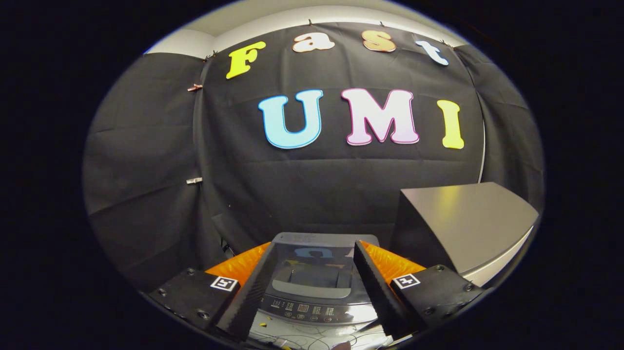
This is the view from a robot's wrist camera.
1. Report the point-to-point distance between pixel <366, 226> and pixel <323, 177>. (in cm)
36.6
2. Determine the additional camera distance of pixel <369, 215> over pixel <338, 85>. (in cm)
13.2
3. Looking at this photo, what's the depth of pixel <323, 177>? (in cm)
74.0
4. Estimate how far from the lens pixel <366, 226> is. (in cm)
77.1
5. Is pixel <192, 238> farther from the camera than pixel <368, 118>? Answer yes or no.
Yes.
6. Estimate the real-world distance between pixel <338, 85> and pixel <368, 118>. (in cm)
23.4
